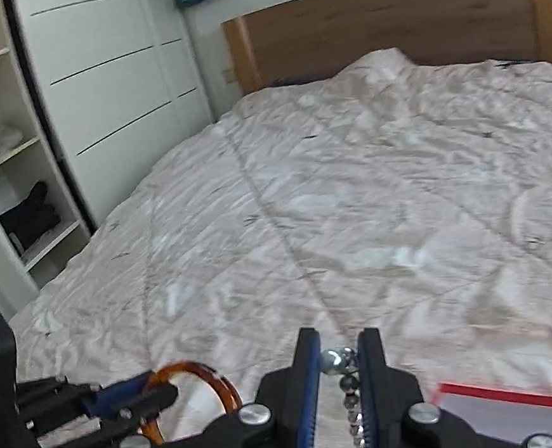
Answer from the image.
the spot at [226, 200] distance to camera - 1.0 meters
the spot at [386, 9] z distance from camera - 1.5 meters
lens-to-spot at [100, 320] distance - 0.7 meters
